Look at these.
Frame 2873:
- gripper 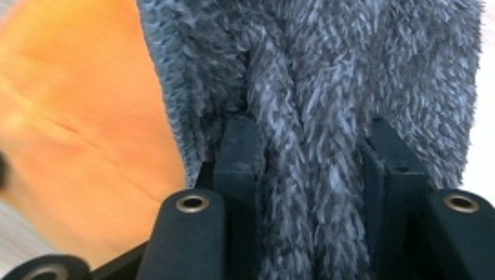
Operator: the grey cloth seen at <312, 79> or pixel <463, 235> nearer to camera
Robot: Pixel <463, 235>.
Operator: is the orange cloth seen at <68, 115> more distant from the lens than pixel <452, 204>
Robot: Yes.
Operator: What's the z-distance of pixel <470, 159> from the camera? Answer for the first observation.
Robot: 20.1 centimeters.
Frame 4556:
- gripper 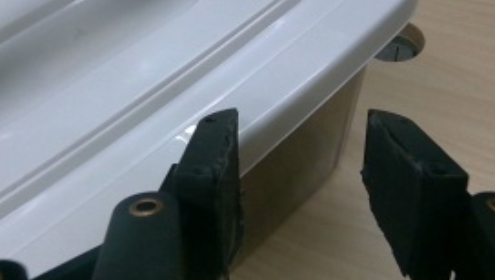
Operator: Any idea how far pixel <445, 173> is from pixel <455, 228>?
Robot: 1.1 centimeters.
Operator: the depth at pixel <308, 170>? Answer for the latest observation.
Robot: 22.1 centimeters.
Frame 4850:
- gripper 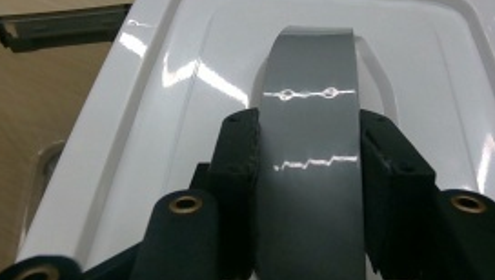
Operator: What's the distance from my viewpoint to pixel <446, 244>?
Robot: 6.4 centimeters.
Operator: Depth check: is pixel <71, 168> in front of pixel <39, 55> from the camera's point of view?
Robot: Yes.
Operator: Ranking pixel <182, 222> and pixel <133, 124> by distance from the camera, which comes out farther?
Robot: Pixel <133, 124>.
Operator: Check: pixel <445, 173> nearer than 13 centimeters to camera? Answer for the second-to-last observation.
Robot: Yes.
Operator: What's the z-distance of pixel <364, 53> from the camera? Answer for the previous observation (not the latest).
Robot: 14.5 centimeters.
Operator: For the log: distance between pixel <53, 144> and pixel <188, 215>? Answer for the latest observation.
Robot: 35.8 centimeters.
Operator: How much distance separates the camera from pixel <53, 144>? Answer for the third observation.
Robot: 38.3 centimeters.
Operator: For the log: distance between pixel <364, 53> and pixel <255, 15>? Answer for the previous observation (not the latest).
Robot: 4.9 centimeters.
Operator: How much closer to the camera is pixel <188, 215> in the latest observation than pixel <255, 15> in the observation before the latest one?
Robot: 9.5 centimeters.
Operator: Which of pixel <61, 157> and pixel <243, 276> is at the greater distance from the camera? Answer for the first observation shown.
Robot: Pixel <61, 157>.
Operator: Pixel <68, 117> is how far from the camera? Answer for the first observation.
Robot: 10.0 centimeters.
